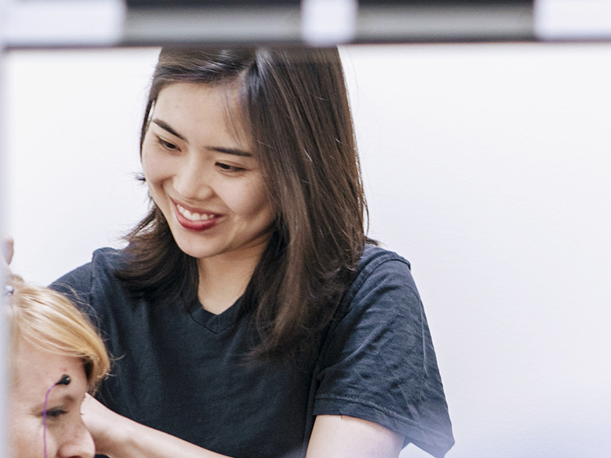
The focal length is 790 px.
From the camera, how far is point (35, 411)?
64 cm

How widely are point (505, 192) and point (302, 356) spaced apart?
209mm

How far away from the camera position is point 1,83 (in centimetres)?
67

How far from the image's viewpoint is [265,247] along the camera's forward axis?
653mm

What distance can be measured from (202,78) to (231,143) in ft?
0.19

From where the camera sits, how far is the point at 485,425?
607 millimetres

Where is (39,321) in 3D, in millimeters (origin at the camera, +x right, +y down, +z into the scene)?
(-210, 74, 656)

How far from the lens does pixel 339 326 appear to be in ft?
2.09

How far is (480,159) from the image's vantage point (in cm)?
63

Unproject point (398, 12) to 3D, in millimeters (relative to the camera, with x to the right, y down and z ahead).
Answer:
(75, -173, 641)

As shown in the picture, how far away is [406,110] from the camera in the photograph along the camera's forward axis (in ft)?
2.09

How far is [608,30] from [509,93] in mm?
93

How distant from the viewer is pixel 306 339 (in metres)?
0.64

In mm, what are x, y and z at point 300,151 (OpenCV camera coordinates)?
(-3, -62, 651)

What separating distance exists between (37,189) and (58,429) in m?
0.19

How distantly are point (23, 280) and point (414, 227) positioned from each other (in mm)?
316

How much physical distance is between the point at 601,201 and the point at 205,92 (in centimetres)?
33

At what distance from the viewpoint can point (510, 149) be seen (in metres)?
0.63
